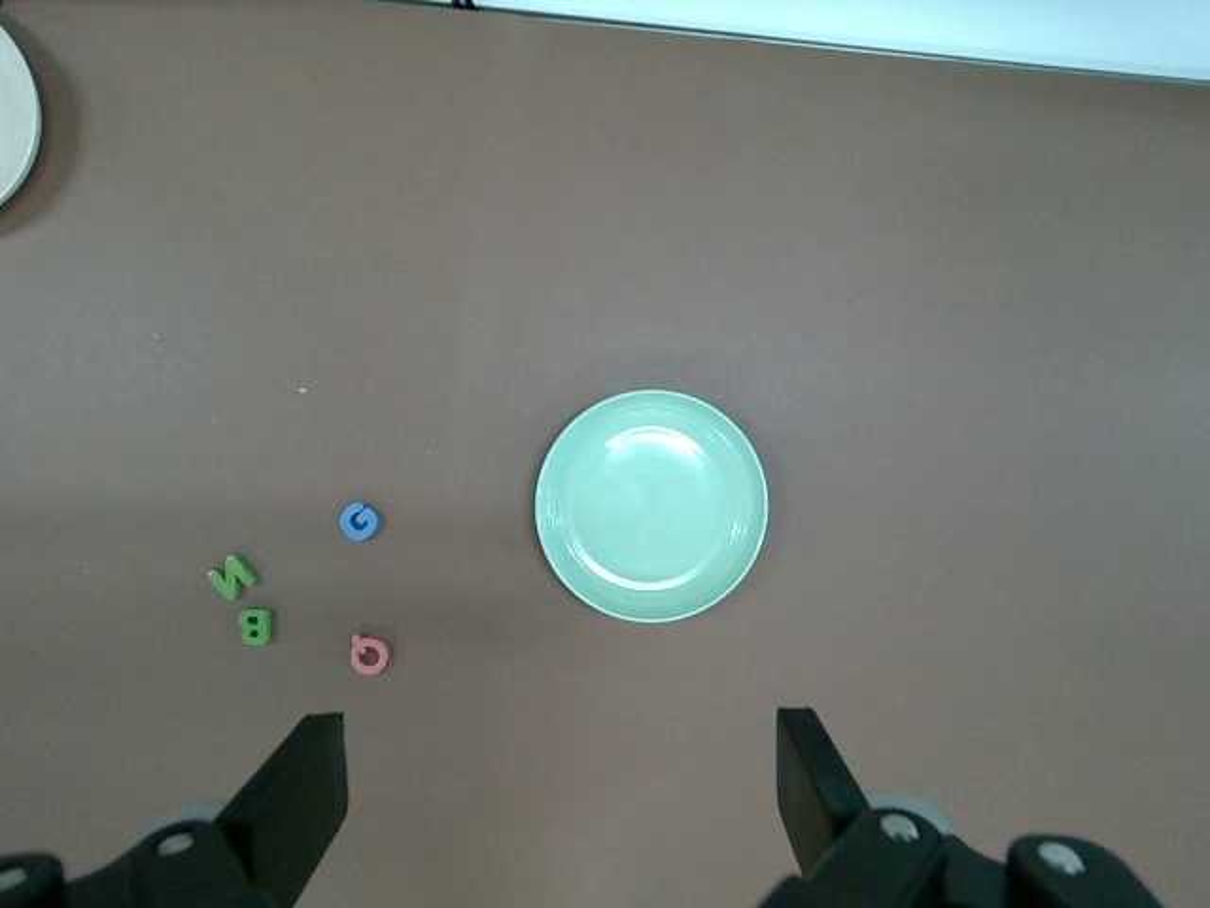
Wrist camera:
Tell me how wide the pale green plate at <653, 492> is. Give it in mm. approximately 196 mm
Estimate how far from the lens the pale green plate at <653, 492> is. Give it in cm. approximately 64.1 cm
